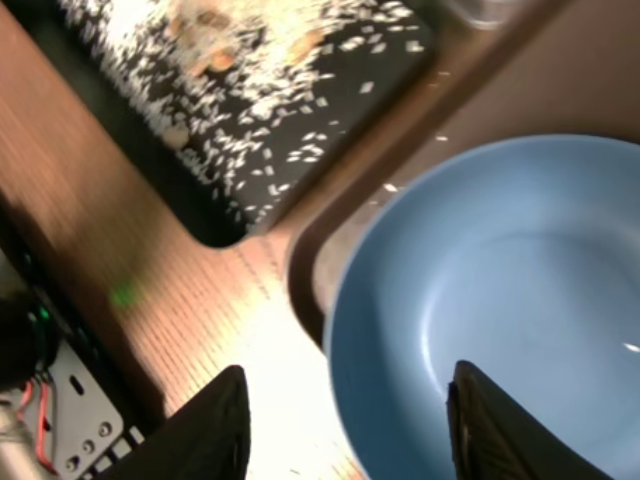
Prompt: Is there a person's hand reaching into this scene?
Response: No, none is visible.

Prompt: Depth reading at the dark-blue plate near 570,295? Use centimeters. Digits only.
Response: 23.2

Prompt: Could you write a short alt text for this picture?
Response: A black gripper hovers above a round blue dish on a brown tray, beside a black tray scattered with pale bits on a wooden surface.

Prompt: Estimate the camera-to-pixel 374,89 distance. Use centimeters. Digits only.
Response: 26.5

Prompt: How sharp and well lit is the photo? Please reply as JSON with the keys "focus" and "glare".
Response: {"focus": "somewhat soft", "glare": "bright washed-out patch on the wooden surface"}

